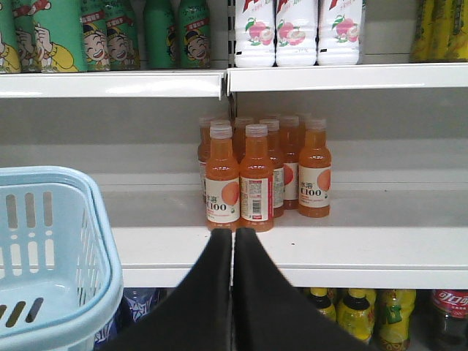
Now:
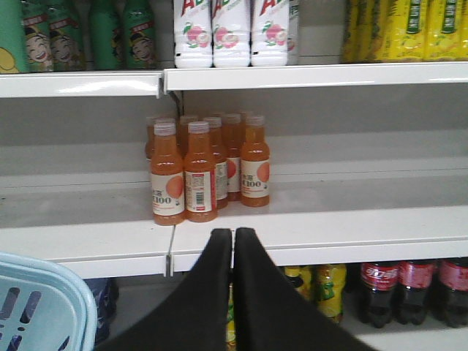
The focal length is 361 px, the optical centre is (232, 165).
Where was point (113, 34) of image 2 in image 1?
[168, 31]
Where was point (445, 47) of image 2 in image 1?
out of view
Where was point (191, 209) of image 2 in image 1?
[247, 217]
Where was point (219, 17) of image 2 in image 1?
[284, 12]
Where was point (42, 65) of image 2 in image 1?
[99, 64]
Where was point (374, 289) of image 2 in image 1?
[446, 316]
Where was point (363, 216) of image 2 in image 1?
[439, 233]
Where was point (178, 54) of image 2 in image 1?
[239, 52]
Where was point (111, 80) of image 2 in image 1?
[170, 80]
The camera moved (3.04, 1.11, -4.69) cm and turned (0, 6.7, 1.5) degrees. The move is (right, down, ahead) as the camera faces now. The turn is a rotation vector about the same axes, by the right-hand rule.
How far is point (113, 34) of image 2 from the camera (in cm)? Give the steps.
Match in image 1: (168, 31)
Lens distortion: small
Without the rotation = (168, 31) rotated by (0, -6.7, -1.5) degrees = (120, 29)
Disparity in x = 120 - 113 = 7 px, too small to triangulate
Depth by eye ~ 77.5 cm
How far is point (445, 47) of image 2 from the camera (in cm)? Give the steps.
Match in image 1: out of view, so can't triangulate
Depth by eye ~ 61.9 cm
